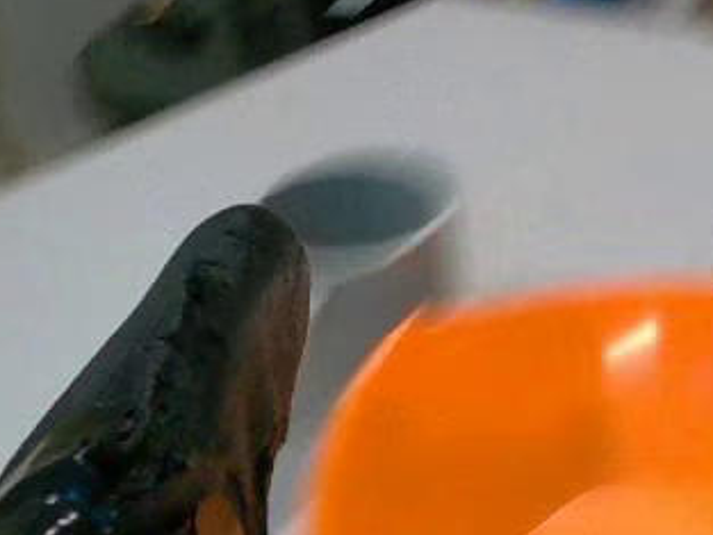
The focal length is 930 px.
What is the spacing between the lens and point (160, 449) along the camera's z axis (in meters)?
0.065

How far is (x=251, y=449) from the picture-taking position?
7.9 cm

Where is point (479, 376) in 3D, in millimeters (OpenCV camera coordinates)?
(40, 35, 295)

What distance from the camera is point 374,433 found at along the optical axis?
27.6cm

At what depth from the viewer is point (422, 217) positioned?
338mm

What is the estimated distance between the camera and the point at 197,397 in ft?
0.229

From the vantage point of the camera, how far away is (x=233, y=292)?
0.082 metres

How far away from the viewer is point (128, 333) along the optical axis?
7.5cm

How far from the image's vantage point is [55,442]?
2.57 inches

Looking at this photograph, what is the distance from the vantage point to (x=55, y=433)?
0.066 meters
